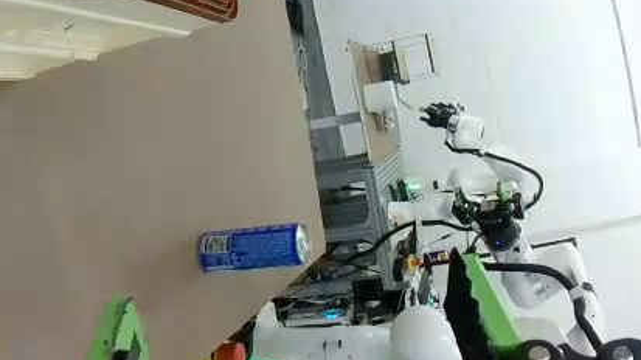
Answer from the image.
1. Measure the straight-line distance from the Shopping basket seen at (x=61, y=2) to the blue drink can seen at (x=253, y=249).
0.447 metres
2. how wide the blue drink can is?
0.050 metres
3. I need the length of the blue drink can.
0.139 metres
